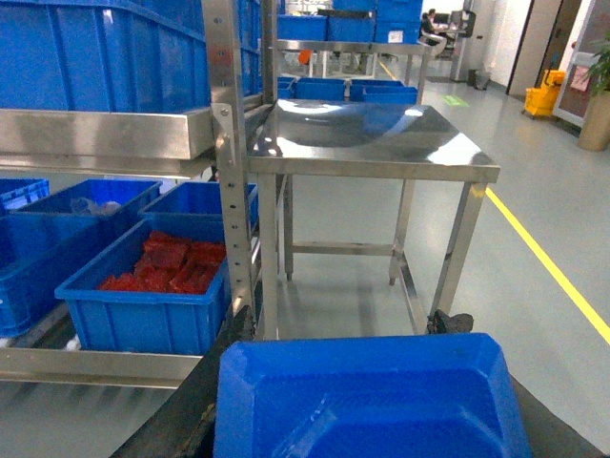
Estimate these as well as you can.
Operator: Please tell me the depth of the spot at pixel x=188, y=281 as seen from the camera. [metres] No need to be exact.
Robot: 1.07 metres.
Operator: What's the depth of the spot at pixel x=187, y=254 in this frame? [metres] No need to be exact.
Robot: 1.18 metres.
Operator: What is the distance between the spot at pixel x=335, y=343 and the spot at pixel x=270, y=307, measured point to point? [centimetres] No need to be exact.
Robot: 101 centimetres.
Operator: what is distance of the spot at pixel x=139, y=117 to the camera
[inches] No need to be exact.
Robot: 23 inches.
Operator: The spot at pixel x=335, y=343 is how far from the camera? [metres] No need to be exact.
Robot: 0.07 metres.
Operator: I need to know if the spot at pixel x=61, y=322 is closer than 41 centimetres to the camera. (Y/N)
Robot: N.
